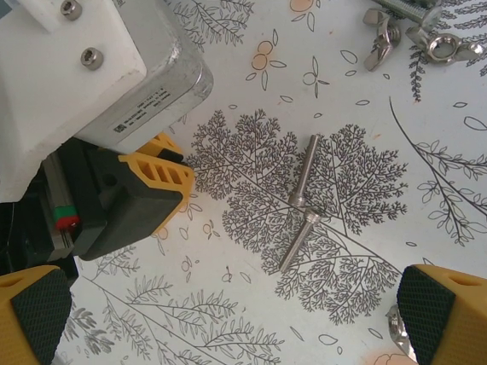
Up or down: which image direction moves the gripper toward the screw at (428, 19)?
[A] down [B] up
[B] up
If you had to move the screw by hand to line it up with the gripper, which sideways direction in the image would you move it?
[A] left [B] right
[A] left
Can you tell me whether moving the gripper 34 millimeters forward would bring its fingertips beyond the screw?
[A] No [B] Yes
[A] No
